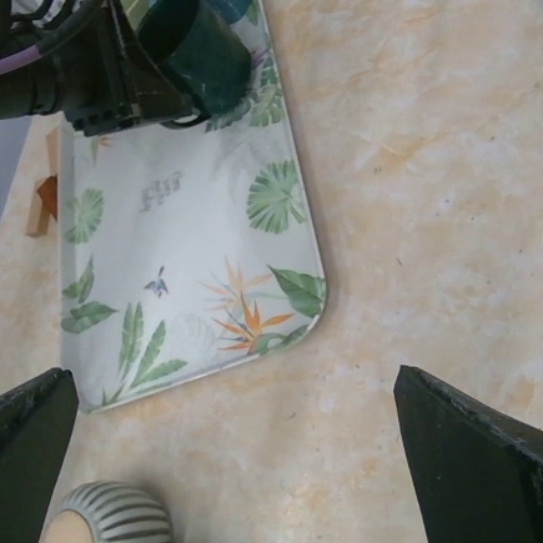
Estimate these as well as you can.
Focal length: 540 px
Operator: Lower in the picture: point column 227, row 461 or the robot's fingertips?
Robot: point column 227, row 461
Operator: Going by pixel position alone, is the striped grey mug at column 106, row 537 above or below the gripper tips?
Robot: below
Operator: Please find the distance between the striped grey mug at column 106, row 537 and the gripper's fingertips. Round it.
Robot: about 31 centimetres
